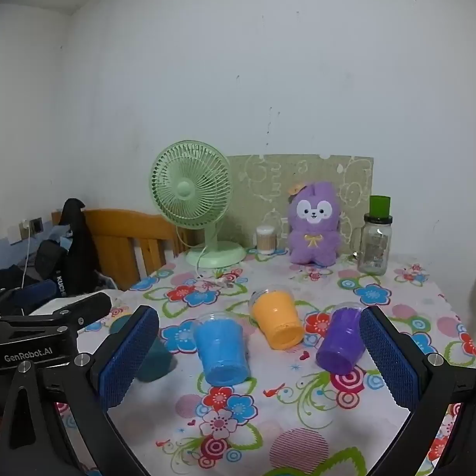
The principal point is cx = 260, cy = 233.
Write the position of the green lid relative to the camera as x, y, z, in millimeters, using the axes x right, y down, z forward.
Answer: (273, -81, 495)
